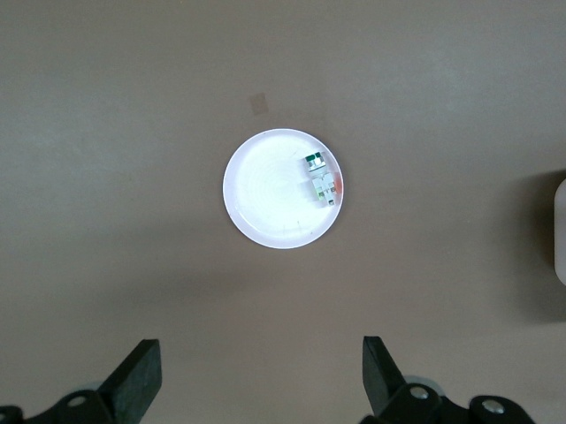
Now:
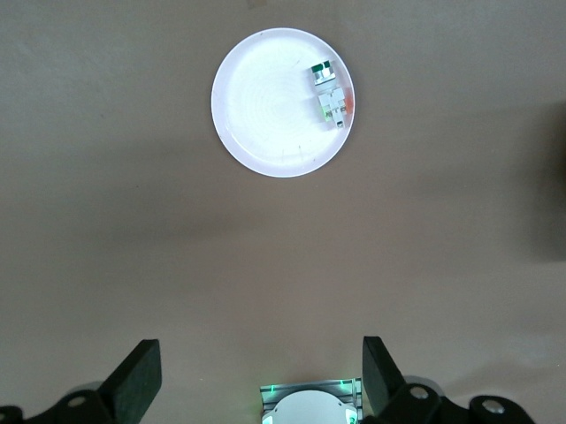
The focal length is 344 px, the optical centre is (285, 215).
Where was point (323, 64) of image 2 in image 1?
[314, 154]
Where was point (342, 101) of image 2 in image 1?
[332, 183]
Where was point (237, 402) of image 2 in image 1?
out of view
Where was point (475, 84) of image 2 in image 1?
[444, 166]
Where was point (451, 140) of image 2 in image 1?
[430, 212]
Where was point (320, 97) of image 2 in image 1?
[313, 181]
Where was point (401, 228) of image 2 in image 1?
[395, 293]
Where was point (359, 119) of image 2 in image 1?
[348, 198]
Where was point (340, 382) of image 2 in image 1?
out of view
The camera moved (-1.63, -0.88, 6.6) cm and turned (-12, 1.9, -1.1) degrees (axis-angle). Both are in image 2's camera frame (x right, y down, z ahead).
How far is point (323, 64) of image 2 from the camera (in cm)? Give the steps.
Same point in image 1: (314, 154)
Lens distortion: small
With the camera's turn undone = (314, 154) rotated by (12, -1.9, 1.1) degrees = (306, 76)
Disparity in x = 306 - 323 = -17 px
Pixels from centre = 306 - 285 = 21 px
Depth = (focal length × move right - pixels from centre × move ahead) / disparity = (344 × (-1.63) - 21 × 6.6) / (-17) = (-560.72 - 138.6) / (-17) = -699.32 / (-17) = 41.1 cm
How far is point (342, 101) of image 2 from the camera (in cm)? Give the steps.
Same point in image 1: (332, 183)
Lens distortion: small
With the camera's turn undone = (332, 183) rotated by (12, -1.9, 1.1) degrees = (323, 109)
Disparity in x = 323 - 342 = -19 px
Pixels from centre = 323 - 285 = 38 px
Depth = (focal length × move right - pixels from centre × move ahead) / disparity = (344 × (-1.63) - 38 × 6.6) / (-19) = (-560.72 - 250.8) / (-19) = -811.52 / (-19) = 42.7 cm
